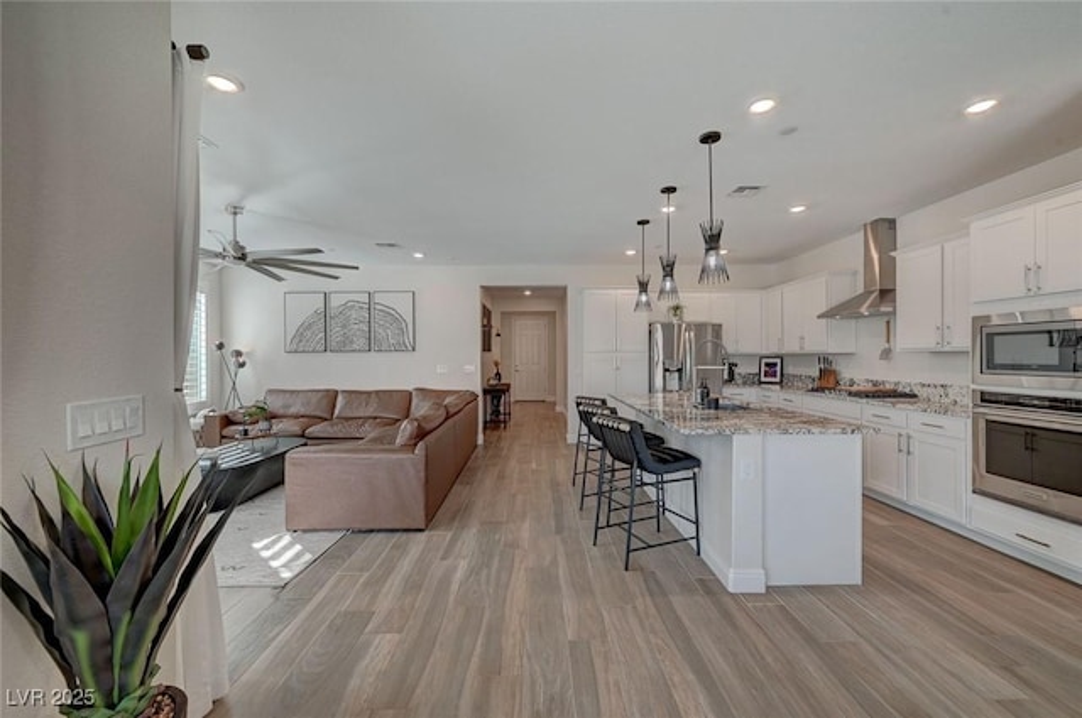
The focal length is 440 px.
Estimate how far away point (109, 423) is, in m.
1.251
